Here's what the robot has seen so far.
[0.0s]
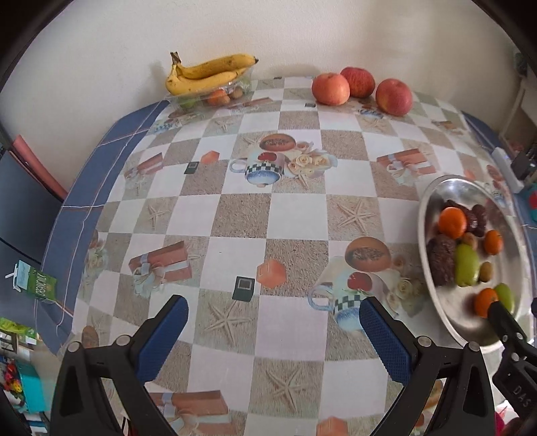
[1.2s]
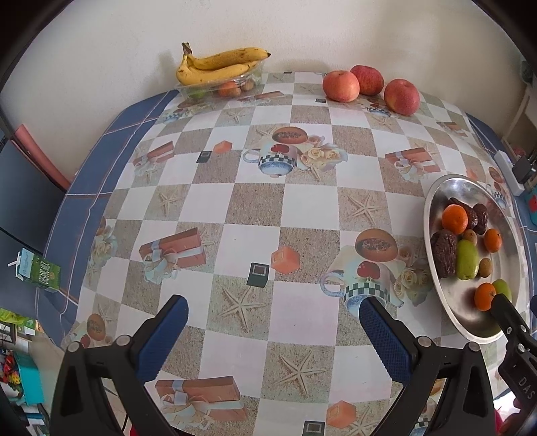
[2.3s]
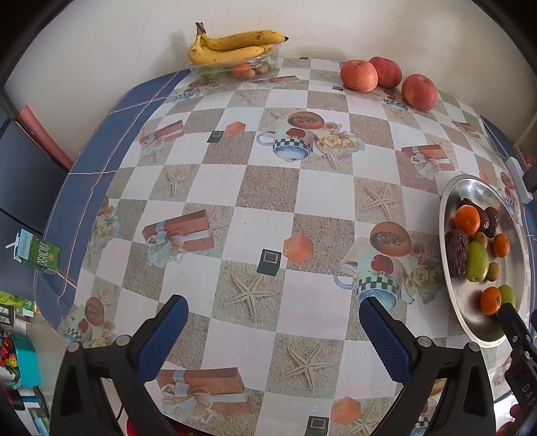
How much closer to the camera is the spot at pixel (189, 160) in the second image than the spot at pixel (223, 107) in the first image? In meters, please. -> 0.069 m.
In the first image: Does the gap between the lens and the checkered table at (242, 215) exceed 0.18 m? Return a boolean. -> True
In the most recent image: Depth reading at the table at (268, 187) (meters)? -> About 0.241 m.
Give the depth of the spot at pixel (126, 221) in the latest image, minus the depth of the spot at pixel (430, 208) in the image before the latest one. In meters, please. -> 0.054 m.
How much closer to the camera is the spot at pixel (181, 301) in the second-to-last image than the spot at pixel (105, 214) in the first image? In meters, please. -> 0.190 m.
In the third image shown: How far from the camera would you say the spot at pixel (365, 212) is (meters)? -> About 0.219 m.
